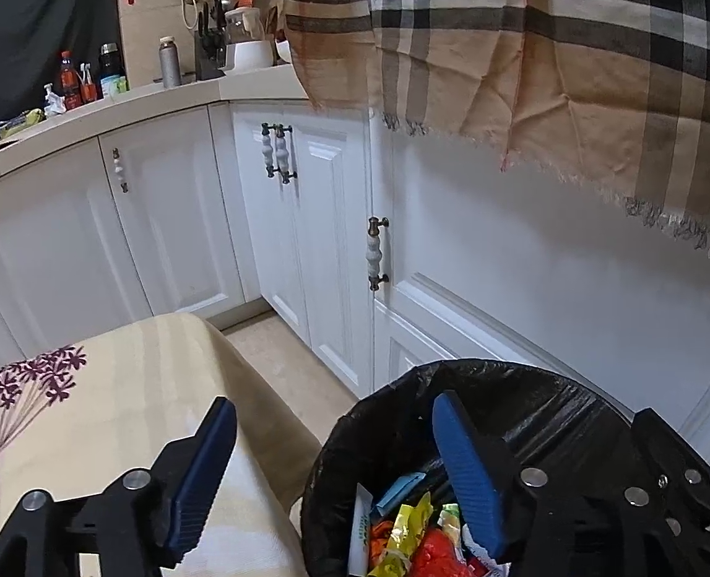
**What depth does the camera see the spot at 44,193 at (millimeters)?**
Depth: 674 mm.

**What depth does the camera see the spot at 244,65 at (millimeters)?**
Depth: 968 mm.

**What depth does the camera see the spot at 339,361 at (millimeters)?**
Depth: 864 mm.

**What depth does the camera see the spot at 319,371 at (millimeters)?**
Depth: 1018 mm.

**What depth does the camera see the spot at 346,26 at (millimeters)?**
Depth: 367 mm.

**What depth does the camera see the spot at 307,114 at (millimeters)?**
Depth: 602 mm.

